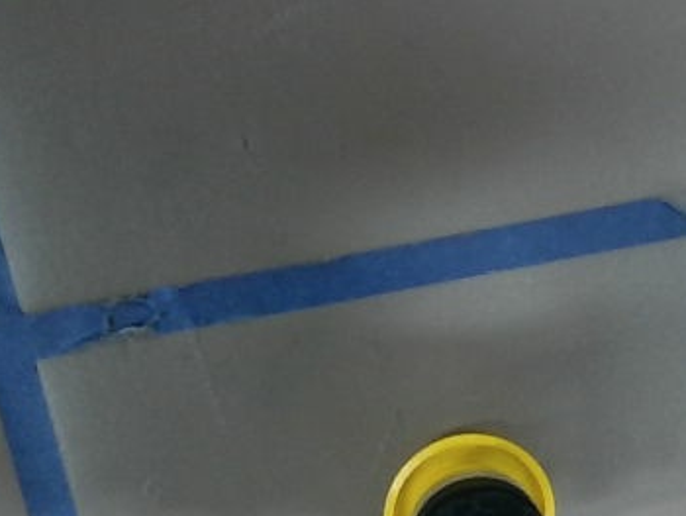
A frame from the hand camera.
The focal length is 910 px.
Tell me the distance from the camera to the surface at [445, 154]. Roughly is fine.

about 195 mm

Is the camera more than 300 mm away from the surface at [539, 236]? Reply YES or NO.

NO

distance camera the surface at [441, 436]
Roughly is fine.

about 203 mm

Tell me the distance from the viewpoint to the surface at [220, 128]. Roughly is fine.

about 194 mm

